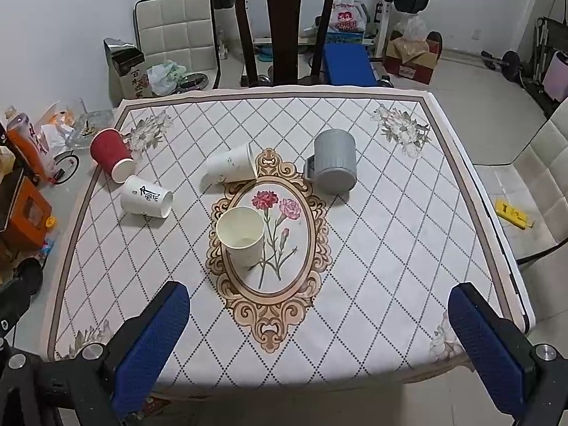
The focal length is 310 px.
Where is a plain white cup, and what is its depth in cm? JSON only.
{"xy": [234, 164], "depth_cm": 56.3}
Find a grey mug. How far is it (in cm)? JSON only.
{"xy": [333, 164], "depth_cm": 55.0}
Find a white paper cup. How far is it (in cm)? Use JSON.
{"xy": [141, 196], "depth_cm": 50.5}
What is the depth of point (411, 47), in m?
2.011
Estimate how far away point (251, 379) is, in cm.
39.3
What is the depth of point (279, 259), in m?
0.518
